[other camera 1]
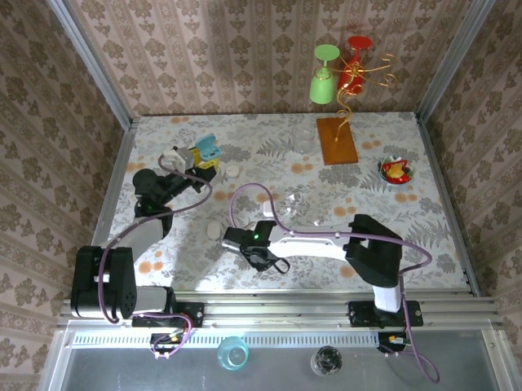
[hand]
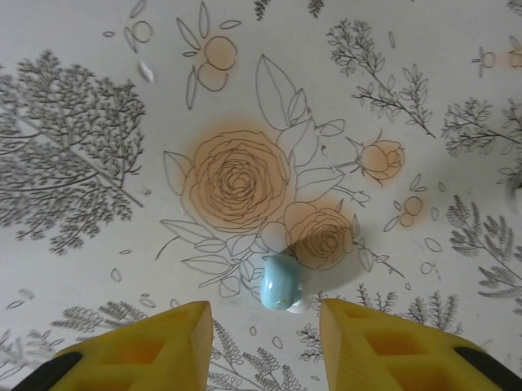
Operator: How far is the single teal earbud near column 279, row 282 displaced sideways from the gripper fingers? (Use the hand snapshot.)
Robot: right: 0.2 inches
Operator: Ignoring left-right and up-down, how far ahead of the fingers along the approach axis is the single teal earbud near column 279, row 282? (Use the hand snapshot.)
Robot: approximately 0.9 inches
